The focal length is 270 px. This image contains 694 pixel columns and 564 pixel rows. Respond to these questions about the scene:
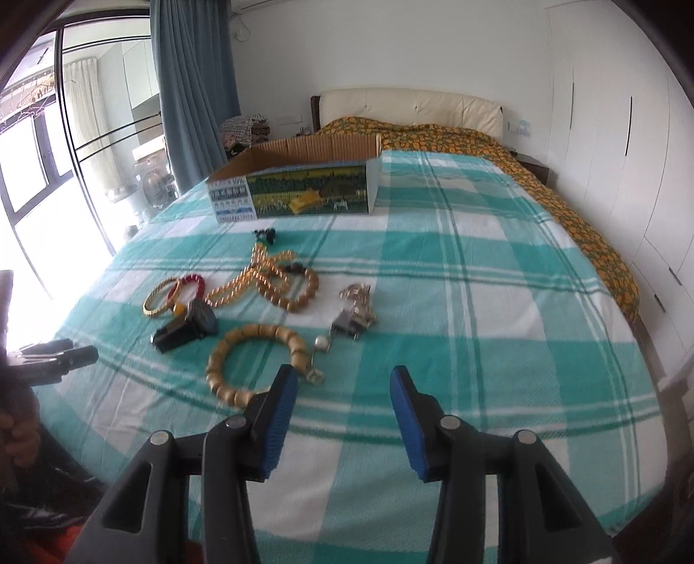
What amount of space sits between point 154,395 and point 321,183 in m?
0.34

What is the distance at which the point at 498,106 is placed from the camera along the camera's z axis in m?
1.56

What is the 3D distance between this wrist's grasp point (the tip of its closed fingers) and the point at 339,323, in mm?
103

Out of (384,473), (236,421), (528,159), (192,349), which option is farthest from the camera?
(528,159)

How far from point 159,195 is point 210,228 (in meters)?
2.30

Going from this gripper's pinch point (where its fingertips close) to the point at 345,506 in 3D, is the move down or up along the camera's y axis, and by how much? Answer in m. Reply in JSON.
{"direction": "down", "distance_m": 0.091}

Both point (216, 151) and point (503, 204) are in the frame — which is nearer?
point (503, 204)

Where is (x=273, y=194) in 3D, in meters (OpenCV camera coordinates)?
(-0.105, -0.162, 0.377)

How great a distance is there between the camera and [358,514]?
125mm

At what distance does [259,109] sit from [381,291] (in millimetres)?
2760

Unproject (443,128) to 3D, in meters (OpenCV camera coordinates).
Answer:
(0.830, -1.412, 1.746)

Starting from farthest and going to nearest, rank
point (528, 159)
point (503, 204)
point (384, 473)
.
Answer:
point (528, 159)
point (503, 204)
point (384, 473)

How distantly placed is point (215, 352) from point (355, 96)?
7.815 feet

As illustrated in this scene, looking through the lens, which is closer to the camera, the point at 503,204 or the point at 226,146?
the point at 503,204

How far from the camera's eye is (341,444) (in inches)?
6.36

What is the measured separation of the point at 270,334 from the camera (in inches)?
9.04

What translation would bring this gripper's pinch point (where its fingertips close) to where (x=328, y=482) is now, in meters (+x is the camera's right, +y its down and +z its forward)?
(-0.010, 0.080, 0.013)

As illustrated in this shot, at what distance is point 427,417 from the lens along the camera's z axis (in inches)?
3.13

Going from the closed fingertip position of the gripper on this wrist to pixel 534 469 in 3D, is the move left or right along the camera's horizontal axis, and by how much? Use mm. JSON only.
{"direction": "right", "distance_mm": 53}

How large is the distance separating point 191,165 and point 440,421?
2.03 m

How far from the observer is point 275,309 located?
0.26m

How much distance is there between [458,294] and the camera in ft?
0.83

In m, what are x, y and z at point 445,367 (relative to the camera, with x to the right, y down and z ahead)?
(0.082, 0.053, 0.196)

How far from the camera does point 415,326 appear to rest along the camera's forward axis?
9.06 inches

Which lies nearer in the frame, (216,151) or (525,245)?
(525,245)

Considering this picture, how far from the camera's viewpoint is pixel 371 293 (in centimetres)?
26.5

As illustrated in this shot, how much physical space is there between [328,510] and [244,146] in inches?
100.04
